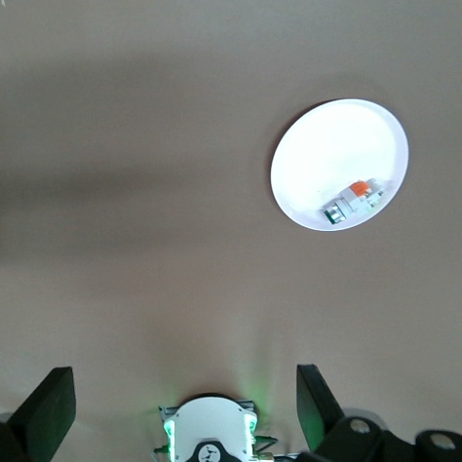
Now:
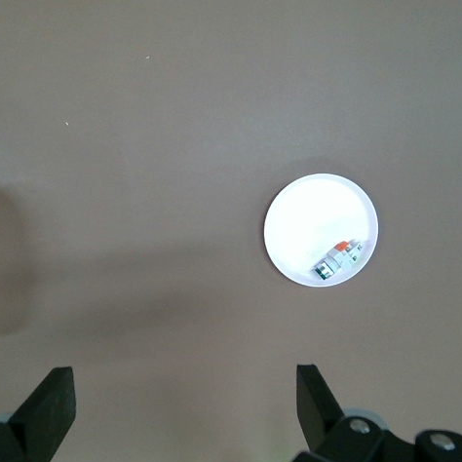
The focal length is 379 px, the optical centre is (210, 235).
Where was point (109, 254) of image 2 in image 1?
[81, 185]
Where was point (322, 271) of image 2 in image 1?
[332, 215]
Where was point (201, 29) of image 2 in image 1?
out of view
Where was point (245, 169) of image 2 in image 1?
[255, 83]
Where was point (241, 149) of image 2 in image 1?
[252, 56]
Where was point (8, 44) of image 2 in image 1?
out of view
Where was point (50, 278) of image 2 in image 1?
[11, 209]
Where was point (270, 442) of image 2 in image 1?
[254, 363]
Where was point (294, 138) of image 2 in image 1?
[325, 44]
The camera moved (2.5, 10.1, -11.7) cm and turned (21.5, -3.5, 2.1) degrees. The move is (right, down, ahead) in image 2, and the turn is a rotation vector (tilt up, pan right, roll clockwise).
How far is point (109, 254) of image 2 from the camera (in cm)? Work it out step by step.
Same point in image 1: (81, 185)
Lens distortion: small
Corrected for the turn = (81, 185) rotated by (-21.5, 3.5, -2.1) degrees = (105, 333)
Shift in y = 333 − 254 = 79 px
Pixels from centre = 333 − 235 = 98 px
Depth = (focal length × move down − pixels from centre × move ahead) / shift = (379 × 10.1 − 98 × (-11.7)) / 79 = (3827.9 − (-1146.6)) / 79 = 4974.5 / 79 = 63.0 cm
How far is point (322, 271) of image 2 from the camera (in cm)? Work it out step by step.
Same point in image 1: (332, 215)
Lens distortion: small
Corrected for the turn = (332, 215) rotated by (-21.5, 3.5, -2.1) degrees = (367, 357)
Shift in y = 357 − 271 = 86 px
Pixels from centre = 357 − 235 = 122 px
Depth = (focal length × move down − pixels from centre × move ahead) / shift = (379 × 10.1 − 122 × (-11.7)) / 86 = (3827.9 − (-1427.4)) / 86 = 5255.3 / 86 = 61.1 cm
